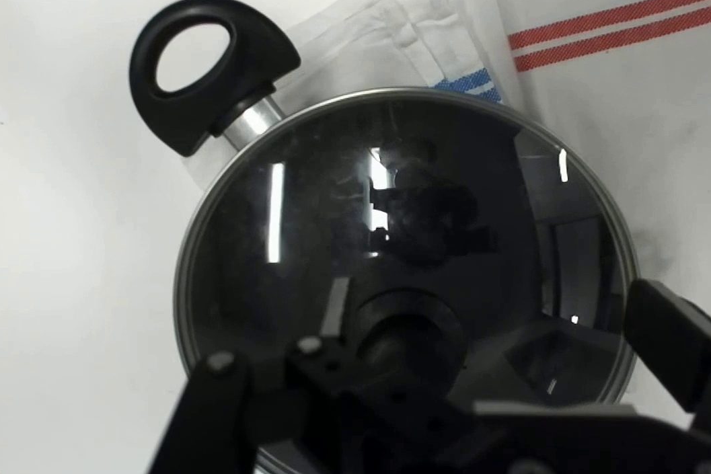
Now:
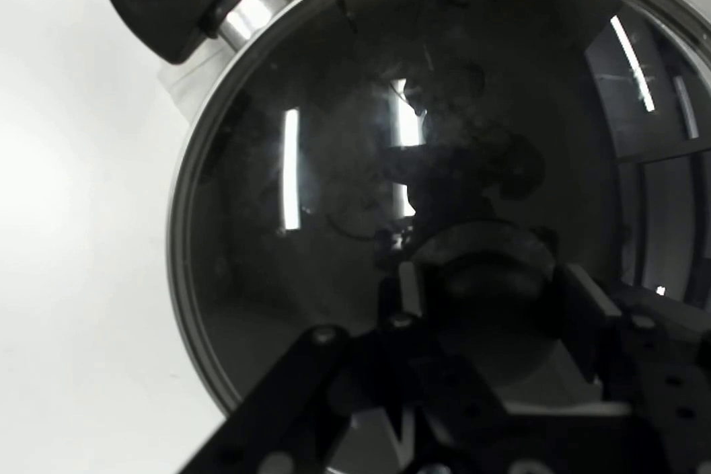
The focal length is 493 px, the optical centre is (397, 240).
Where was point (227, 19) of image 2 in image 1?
[231, 126]
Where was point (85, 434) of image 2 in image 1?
[89, 440]
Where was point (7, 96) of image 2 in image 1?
[36, 150]
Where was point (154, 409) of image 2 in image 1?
[151, 420]
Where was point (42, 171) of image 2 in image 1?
[64, 213]
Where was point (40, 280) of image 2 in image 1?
[56, 306]
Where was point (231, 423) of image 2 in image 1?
on the gripper
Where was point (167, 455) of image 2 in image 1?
hidden
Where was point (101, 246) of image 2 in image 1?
[112, 279]
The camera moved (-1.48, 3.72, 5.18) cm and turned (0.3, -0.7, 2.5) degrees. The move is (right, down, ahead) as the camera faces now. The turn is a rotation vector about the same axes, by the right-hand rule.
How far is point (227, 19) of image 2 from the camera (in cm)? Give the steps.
Match in image 1: (231, 126)
Lens distortion: small
With the camera's turn undone = (231, 126) rotated by (-0.3, 0.7, -2.5) degrees = (233, 136)
Parallax in y = 136 - 19 = 117 px
Pixels from centre = 136 - 240 = -104 px
Depth = (focal length * move down - pixels from centre * move ahead) / parallax = (493 * 3.72 - (-104) * 5.18) / 117 = (1833.96 - (-538.72)) / 117 = 2372.68 / 117 = 20.3 cm
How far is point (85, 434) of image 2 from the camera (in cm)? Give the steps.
Match in image 1: (89, 440)
Lens distortion: small
With the camera's turn undone = (89, 440) rotated by (-0.3, 0.7, -2.5) degrees = (106, 455)
Parallax in x = 106 - 85 = 21 px
Pixels from centre = 106 - 397 = -291 px
Depth = (focal length * move right - pixels from centre * move ahead) / parallax = (493 * (-1.48) - (-291) * 5.18) / 21 = (-729.64 - (-1507.38)) / 21 = 777.74 / 21 = 37.0 cm
